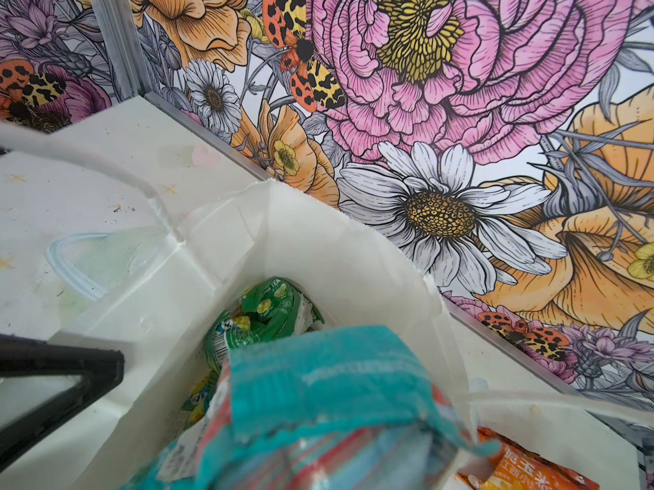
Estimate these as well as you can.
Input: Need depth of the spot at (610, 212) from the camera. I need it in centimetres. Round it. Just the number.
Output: 31
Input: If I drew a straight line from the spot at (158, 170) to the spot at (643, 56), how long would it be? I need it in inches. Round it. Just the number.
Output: 24
